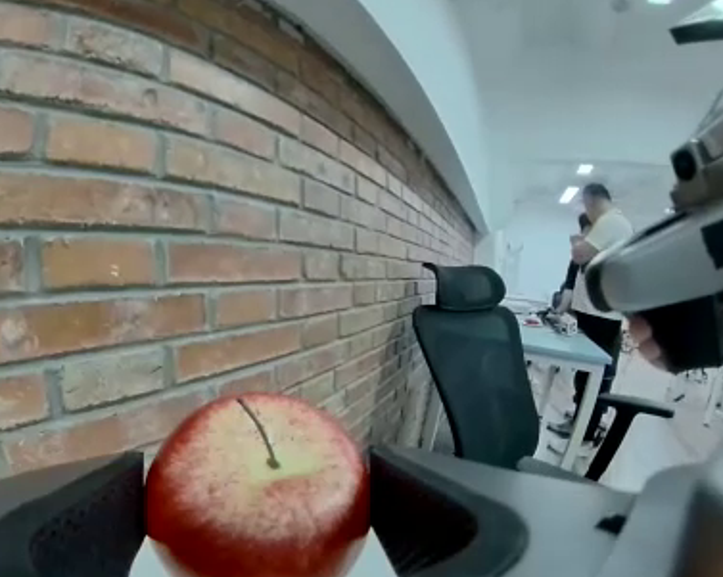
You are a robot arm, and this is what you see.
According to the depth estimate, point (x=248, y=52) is 33.3 centimeters from the camera.
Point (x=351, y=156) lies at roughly 59.9 centimeters from the camera.
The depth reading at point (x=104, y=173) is 18.4 centimeters.
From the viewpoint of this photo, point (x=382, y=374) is 82.6 centimeters away.
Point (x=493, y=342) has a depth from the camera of 95.3 centimeters.
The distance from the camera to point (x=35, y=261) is 13.3 centimeters.
